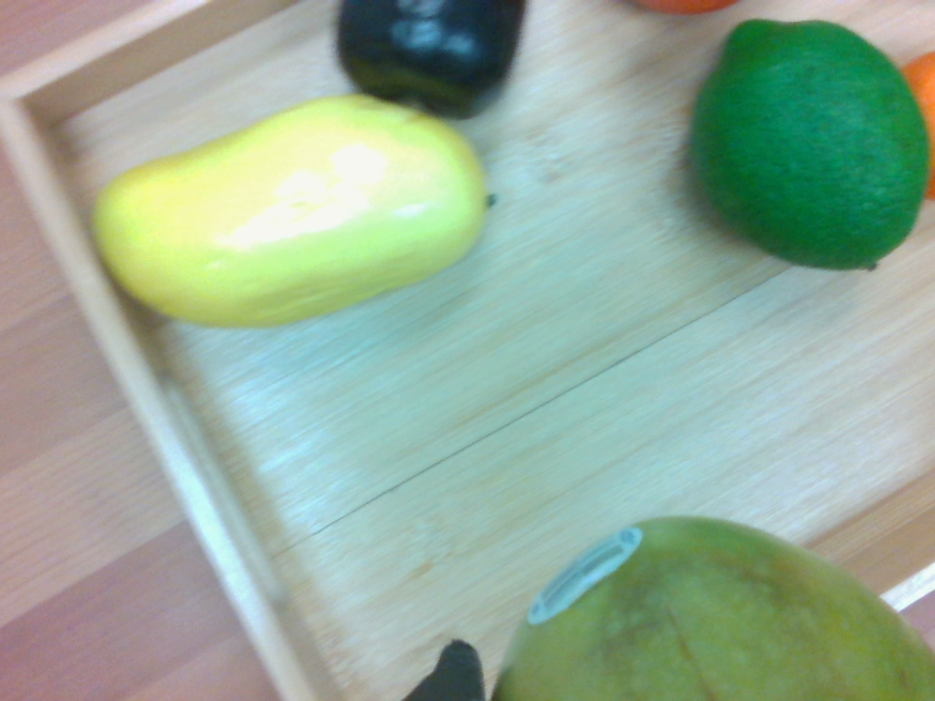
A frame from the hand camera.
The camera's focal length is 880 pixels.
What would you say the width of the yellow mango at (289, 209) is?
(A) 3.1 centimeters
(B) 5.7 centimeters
(B)
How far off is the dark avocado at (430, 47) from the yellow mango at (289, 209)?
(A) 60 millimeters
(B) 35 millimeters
(A)
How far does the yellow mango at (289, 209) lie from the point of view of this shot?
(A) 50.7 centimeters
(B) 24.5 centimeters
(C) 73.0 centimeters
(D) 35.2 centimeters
(B)
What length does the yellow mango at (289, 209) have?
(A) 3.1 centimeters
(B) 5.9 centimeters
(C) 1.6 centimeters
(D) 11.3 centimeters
(D)
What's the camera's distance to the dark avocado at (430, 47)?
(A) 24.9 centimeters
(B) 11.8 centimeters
(A)
